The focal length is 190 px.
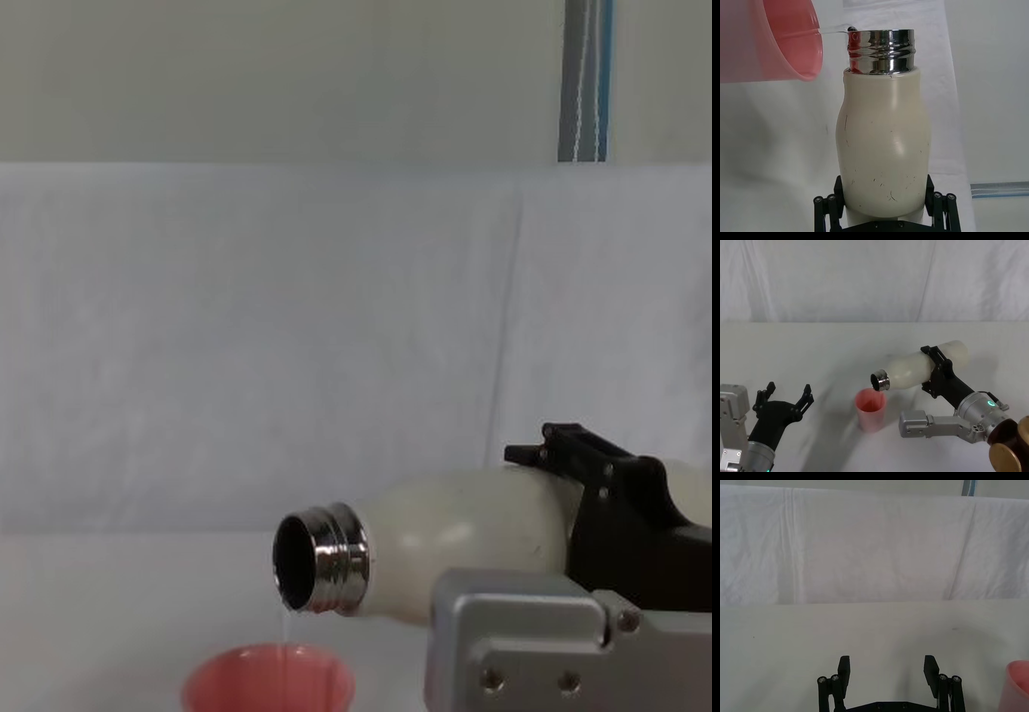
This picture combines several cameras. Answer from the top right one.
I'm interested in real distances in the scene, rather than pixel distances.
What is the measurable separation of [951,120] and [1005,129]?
0.313 metres

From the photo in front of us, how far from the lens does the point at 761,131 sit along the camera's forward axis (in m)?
0.190

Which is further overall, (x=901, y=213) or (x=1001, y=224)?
(x=1001, y=224)

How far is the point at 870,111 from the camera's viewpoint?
0.118 meters

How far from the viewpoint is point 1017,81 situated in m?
0.675

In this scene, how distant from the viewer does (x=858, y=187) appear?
13.8 cm

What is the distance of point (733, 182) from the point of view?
153 mm

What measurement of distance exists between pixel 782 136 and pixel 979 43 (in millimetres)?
717

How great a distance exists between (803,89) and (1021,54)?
0.747m

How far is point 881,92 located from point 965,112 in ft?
2.276

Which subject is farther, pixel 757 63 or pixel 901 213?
pixel 901 213

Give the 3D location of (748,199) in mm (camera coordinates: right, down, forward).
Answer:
(-112, 71, 165)

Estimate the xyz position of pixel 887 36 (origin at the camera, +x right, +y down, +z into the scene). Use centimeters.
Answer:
(0.6, -4.6, 10.6)

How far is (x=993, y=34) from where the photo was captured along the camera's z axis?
657mm

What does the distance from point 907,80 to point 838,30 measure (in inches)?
17.00

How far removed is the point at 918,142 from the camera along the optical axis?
0.130m

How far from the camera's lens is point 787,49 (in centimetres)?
14.4

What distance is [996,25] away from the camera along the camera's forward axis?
650 millimetres

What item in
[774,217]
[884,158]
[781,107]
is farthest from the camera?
[781,107]

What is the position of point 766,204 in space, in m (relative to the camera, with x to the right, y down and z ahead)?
(-0.108, 0.083, 0.185)

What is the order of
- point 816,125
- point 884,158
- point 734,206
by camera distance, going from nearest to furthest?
1. point 884,158
2. point 734,206
3. point 816,125

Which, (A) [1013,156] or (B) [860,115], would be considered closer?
(B) [860,115]

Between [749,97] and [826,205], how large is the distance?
124 millimetres
